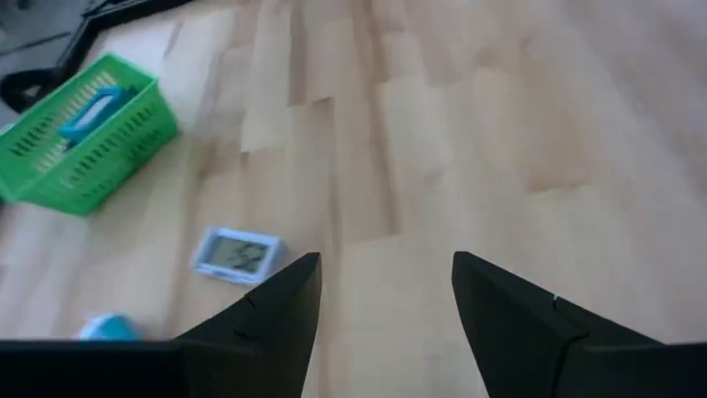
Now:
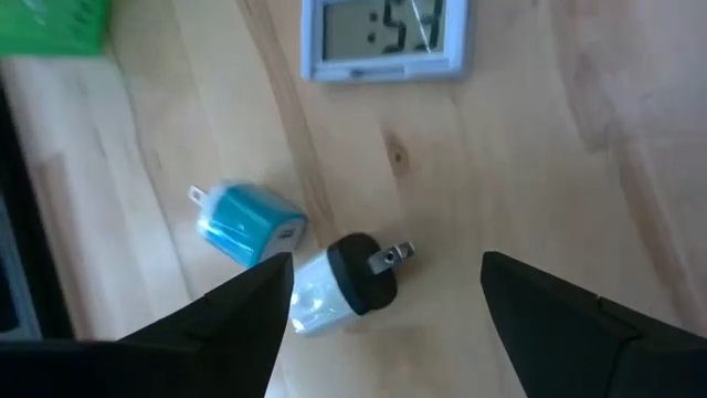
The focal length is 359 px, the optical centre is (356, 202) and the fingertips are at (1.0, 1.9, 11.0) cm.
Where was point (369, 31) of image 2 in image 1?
[230, 256]
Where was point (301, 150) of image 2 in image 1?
[174, 304]
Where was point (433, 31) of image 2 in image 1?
[256, 265]
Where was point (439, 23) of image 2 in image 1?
[260, 262]
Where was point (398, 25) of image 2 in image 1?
[244, 257]
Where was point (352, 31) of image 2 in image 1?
[223, 254]
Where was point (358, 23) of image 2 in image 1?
[227, 251]
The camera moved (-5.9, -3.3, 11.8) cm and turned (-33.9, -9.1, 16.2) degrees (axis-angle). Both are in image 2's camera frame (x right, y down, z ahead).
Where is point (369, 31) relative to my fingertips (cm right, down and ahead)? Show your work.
Same point in image 1: (230, 256)
Lens distortion: small
With the camera's turn undone = (230, 256) rotated by (33.9, 9.1, -16.2) degrees = (275, 65)
Shift in x = 275 - 369 = -94 px
Pixels from centre = 275 - 356 = -81 px
Depth = (focal length × move right - pixels from centre × move ahead) / shift = (359 × (-5.9) - (-81) × 11.8) / (-94) = (-2118.1 - (-955.8)) / (-94) = -1162.3 / (-94) = 12.4 cm
Right of the camera = (x - centre x) × depth / focal length = (369 - 356) × 12.4 / 359 = 0.4 cm
Down from the camera = (y - centre y) × depth / focal length = (31 - 202) × 12.4 / 359 = -5.9 cm
From the fingertips = (right, down, depth) - fingertips = (0.4, -5.9, 12.4) - (1.0, 1.9, 11.0) = (-0.6, -7.8, 1.4) cm
If I closed now, would that point be between the fingertips? no
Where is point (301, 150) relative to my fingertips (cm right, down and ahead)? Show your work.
Same point in image 1: (174, 304)
Lens distortion: small
With the camera's turn undone = (174, 304) rotated by (33.9, 9.1, -16.2) degrees = (248, 124)
Shift in x = 248 - 301 = -53 px
Pixels from centre = 248 - 356 = -108 px
Depth = (focal length × move right - pixels from centre × move ahead) / shift = (359 × (-5.9) - (-108) × 11.8) / (-53) = (-2118.1 - (-1274.4)) / (-53) = -843.7 / (-53) = 15.9 cm
Right of the camera = (x - centre x) × depth / focal length = (301 - 356) × 15.9 / 359 = -2.4 cm
Down from the camera = (y - centre y) × depth / focal length = (150 - 202) × 15.9 / 359 = -2.3 cm
From the fingertips = (right, down, depth) - fingertips = (-2.4, -2.3, 15.9) - (1.0, 1.9, 11.0) = (-3.4, -4.2, 4.9) cm
If I closed now, would that point be between the fingertips? no
